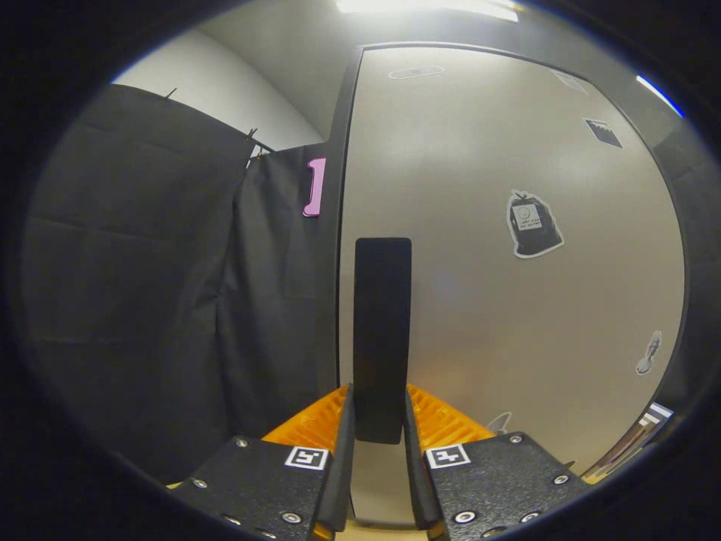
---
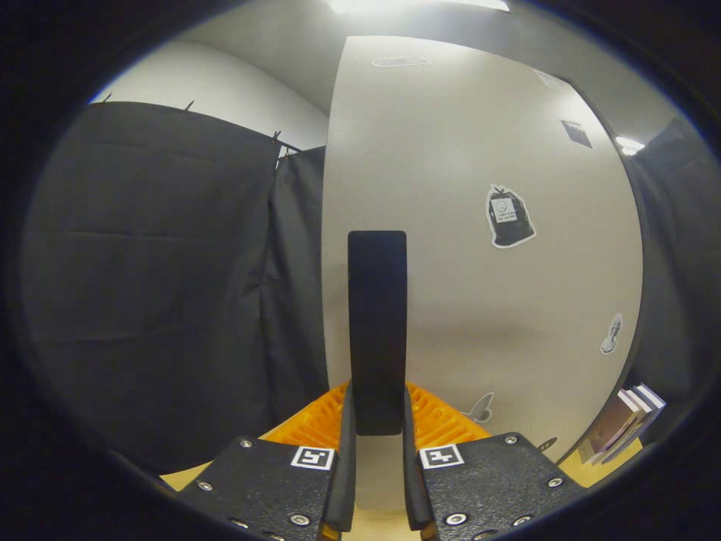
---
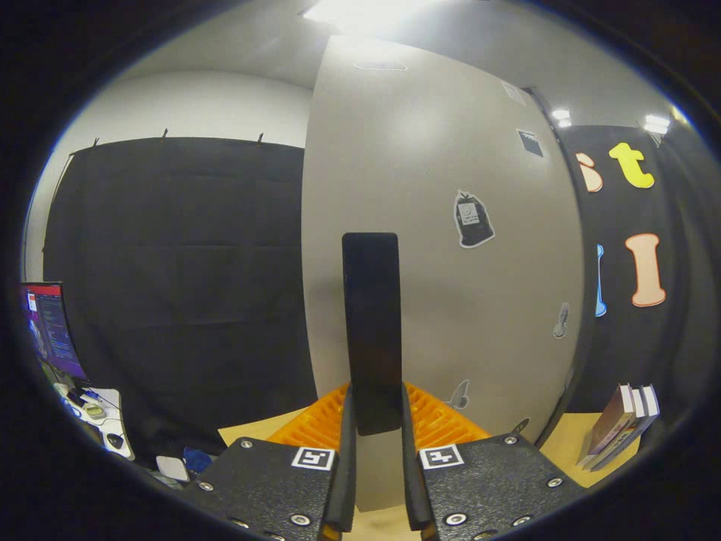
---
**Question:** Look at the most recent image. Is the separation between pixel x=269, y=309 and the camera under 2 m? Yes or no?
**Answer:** yes

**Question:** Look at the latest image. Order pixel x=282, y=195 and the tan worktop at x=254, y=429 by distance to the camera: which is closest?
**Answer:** The nearer one is the tan worktop at x=254, y=429.

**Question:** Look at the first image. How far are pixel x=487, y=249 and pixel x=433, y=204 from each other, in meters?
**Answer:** roughly 0.050 m

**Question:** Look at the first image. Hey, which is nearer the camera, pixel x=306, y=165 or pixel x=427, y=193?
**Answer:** The closer one is pixel x=427, y=193.

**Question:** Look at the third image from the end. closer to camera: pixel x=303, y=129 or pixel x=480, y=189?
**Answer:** The closer one is pixel x=480, y=189.

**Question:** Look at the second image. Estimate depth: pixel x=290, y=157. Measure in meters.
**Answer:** Its depth is about 1.202 m.

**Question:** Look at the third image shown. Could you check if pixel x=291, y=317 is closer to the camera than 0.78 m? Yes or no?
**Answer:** no

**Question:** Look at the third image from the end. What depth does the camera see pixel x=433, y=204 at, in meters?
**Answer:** Pixel x=433, y=204 sits about 0.158 m away.

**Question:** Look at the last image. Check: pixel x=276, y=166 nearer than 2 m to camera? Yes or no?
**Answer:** yes

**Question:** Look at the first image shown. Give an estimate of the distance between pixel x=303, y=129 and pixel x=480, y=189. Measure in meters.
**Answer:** The distance is about 2.594 m.

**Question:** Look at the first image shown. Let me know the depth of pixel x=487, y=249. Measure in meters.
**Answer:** That's 0.146 m.

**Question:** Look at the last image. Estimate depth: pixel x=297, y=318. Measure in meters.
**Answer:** Pixel x=297, y=318 sits about 1.110 m away.

